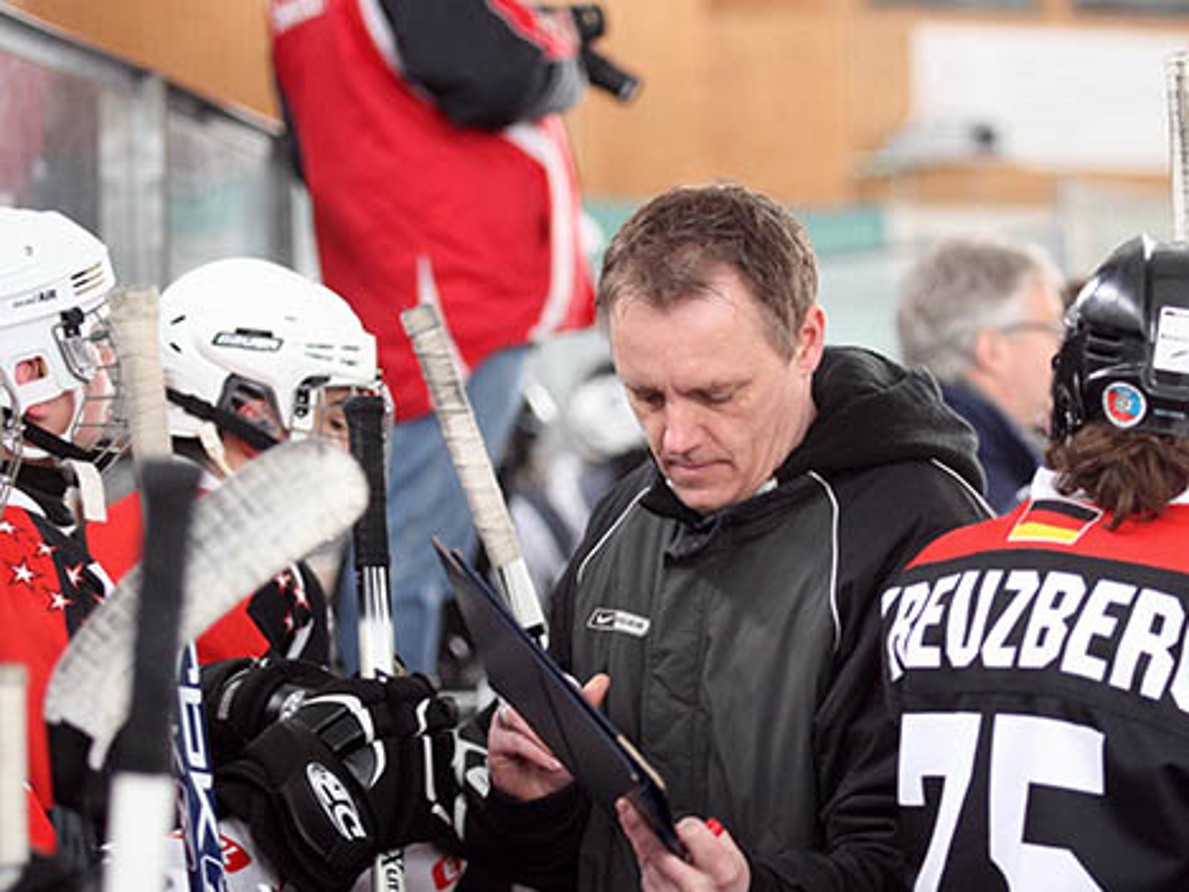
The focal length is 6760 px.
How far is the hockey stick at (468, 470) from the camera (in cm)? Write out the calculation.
Edges: (418, 304), (539, 642)
Real size ~ 30.5 cm
Apparent size = sqrt((539 - 418)**2 + (642 - 304)**2) = 359 px
Depth = focal length * real size / apparent size = 6760 * 30.5 / 359 = 574.3 cm
